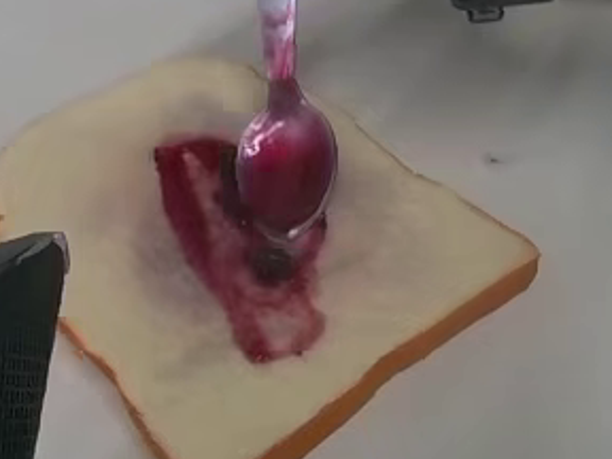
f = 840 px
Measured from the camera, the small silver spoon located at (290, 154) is 20 centimeters away.
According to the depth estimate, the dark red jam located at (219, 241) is 22 centimeters from the camera.
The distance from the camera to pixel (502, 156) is 26 centimeters.
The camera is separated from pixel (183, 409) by 19 centimeters.
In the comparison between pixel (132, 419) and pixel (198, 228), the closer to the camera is pixel (132, 419).
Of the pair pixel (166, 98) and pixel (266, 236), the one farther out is pixel (166, 98).
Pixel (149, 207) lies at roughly 23 centimeters from the camera.
